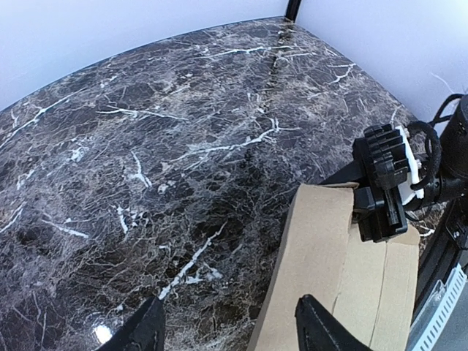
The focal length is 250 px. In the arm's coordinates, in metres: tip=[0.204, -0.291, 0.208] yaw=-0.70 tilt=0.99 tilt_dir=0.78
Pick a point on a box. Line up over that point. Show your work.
Box: at (363, 281)
Where the gripper would land: (210, 315)
Error right in the image ≈ 0.177 m
Error up in the image ≈ 0.023 m
Image right, in the arm's axes = (cos(yaw), sin(yaw)) = (cos(-0.70), sin(-0.70)) = (0.765, -0.644)
Image up, in the arm's axes = (-sin(yaw), cos(yaw)) = (0.644, 0.765)
Move = error right * image right + error up * image up = 0.177 * (0.765, -0.644) + 0.023 * (0.644, 0.765) = (0.150, -0.096) m
Target = tip + move = (0.204, -0.291) + (0.150, -0.096) = (0.354, -0.387) m
Distance to move = sqrt(0.150^2 + (-0.096)^2) = 0.178 m
Lined up to begin with (within 0.02 m)? 0.178 >= 0.02, so no
